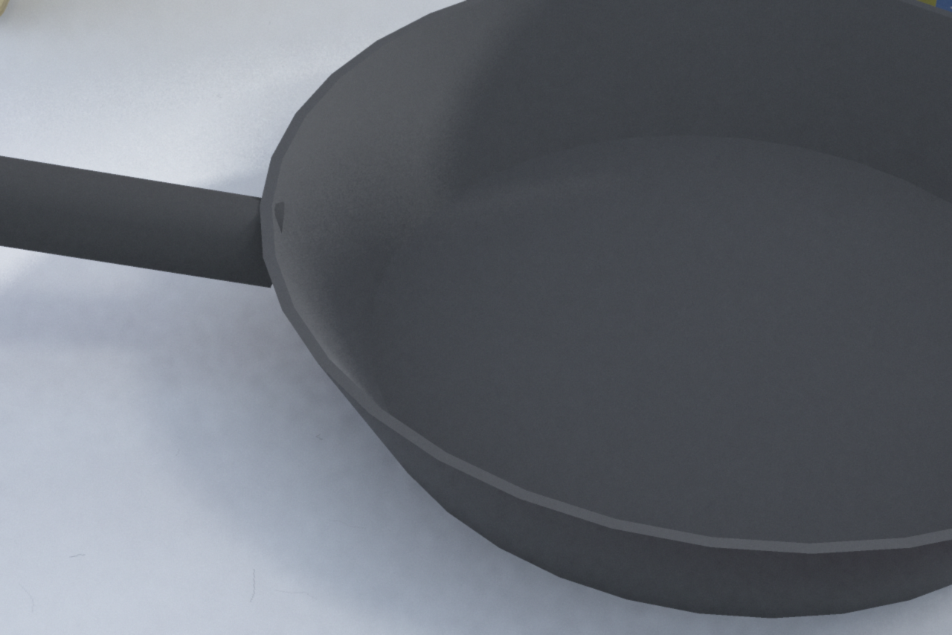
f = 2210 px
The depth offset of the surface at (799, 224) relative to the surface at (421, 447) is 137 mm.
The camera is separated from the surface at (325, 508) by 529 mm.
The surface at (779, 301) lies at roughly 590 mm from the camera.
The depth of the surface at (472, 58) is 625 mm.
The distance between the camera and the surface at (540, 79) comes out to 636 mm.
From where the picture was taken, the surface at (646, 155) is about 641 mm away.
